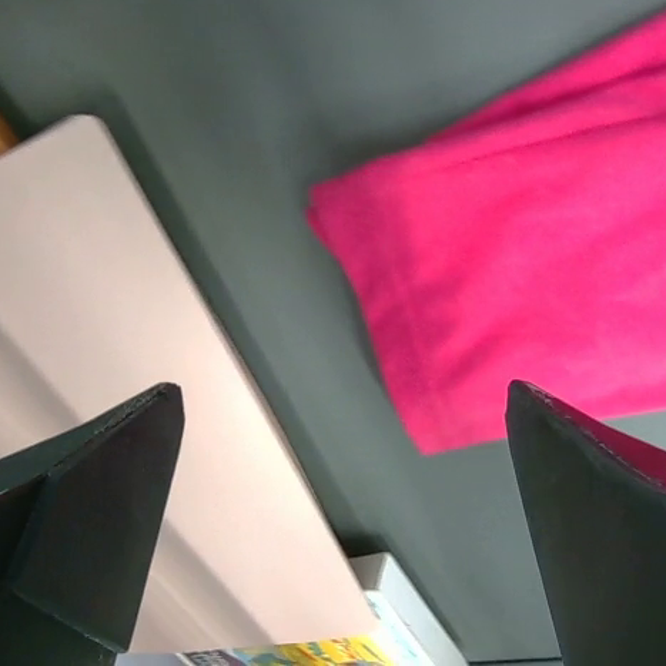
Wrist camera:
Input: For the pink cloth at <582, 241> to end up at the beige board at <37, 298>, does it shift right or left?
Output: left
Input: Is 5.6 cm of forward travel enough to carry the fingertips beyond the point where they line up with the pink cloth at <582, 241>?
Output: no
